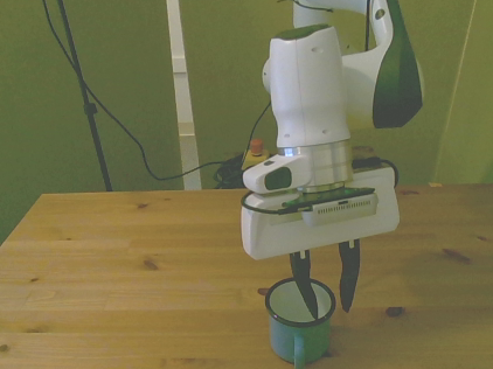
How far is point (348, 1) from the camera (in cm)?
64.9
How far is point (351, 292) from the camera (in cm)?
57.6
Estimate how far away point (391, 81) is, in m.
0.53
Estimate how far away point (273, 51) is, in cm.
50.1
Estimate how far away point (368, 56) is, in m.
0.55
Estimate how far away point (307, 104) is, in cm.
49.0
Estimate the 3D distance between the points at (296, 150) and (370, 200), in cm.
12.0
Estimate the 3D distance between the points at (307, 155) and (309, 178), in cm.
2.4
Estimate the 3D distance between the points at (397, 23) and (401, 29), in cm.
1.1
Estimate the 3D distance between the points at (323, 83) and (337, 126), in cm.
5.0
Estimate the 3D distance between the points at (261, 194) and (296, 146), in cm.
6.6
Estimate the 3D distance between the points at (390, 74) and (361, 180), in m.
0.13
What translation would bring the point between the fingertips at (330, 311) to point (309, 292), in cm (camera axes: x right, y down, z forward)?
-3.1, -2.8, -2.4
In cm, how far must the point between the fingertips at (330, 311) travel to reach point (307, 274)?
6.6
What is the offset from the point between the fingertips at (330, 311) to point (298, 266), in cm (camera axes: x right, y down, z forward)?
-4.5, -6.1, -3.4
